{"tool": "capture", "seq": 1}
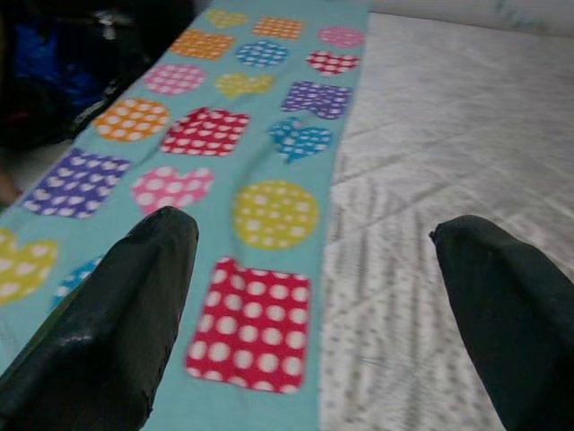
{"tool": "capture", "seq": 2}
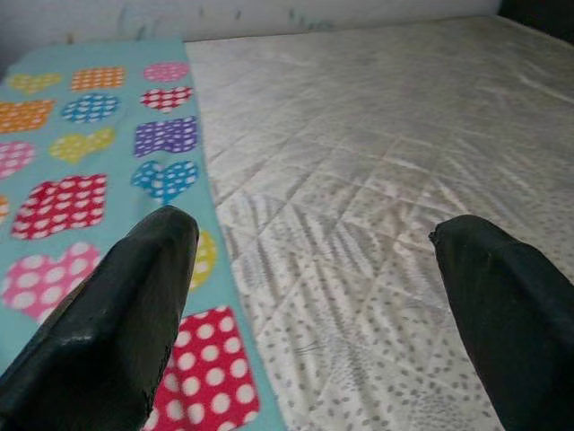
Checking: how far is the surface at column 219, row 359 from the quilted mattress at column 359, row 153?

49.2 cm

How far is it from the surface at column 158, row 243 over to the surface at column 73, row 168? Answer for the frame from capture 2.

73.4 cm

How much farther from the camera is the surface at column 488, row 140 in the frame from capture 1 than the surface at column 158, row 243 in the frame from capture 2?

64.3 cm

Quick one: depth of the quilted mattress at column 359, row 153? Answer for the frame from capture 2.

74.9 cm

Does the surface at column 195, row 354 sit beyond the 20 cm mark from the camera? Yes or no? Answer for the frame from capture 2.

yes

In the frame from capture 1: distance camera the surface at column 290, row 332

42.4 cm

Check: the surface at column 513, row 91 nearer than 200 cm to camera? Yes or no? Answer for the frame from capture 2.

yes

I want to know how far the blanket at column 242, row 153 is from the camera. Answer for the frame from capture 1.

63.9 cm

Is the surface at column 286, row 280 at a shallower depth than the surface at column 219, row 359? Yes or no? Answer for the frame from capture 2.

no

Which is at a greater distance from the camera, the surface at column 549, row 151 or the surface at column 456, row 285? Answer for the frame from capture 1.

the surface at column 549, row 151

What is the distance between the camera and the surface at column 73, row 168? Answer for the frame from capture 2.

69.3 cm

